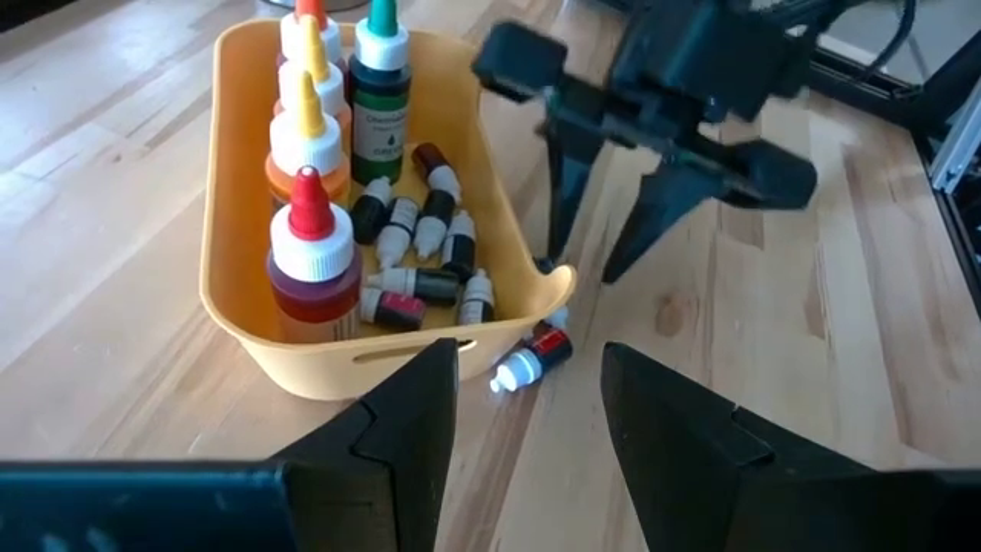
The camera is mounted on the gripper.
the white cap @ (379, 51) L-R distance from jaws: left by 7 centimeters
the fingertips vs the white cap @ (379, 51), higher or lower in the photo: lower
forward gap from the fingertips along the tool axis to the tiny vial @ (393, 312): 13 centimeters
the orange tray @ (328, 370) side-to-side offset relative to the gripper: left by 7 centimeters
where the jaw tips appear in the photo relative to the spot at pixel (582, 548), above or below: above
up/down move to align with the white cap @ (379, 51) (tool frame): up by 8 centimeters
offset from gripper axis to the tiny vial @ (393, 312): left by 6 centimeters / down by 4 centimeters
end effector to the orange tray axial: 7 centimeters
